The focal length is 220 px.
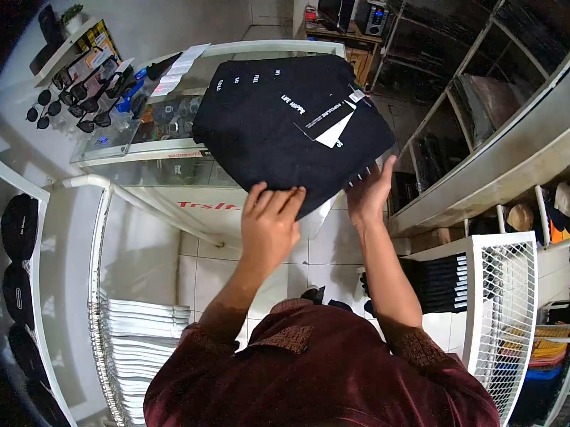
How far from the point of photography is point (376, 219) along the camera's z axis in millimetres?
337

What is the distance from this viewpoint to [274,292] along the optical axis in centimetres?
138.2

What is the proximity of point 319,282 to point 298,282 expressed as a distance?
0.480 feet

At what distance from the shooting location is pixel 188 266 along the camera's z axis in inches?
56.14

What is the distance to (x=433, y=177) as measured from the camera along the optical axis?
0.954 m

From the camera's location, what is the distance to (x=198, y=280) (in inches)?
55.03

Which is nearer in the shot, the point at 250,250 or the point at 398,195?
the point at 250,250

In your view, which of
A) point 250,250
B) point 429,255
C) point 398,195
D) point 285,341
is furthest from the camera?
point 398,195

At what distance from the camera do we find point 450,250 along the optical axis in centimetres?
49.9

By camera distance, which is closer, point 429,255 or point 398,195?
point 429,255

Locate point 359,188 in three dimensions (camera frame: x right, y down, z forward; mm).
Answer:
(139, -47, 395)

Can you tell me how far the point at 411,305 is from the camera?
1.049ft

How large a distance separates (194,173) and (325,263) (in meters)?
1.081

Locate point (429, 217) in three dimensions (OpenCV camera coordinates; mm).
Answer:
(781, 22, 1007)

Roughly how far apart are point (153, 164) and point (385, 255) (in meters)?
0.740

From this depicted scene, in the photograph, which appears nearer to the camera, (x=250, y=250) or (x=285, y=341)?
(x=285, y=341)

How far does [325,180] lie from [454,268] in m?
0.576

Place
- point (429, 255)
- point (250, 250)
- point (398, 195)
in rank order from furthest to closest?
1. point (398, 195)
2. point (429, 255)
3. point (250, 250)

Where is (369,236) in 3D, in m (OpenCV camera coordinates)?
(0.141, 0.040, 0.347)

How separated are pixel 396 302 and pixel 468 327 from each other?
0.271 metres

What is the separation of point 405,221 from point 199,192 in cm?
117.6

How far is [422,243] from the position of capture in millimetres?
1285

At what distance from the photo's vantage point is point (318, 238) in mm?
1476
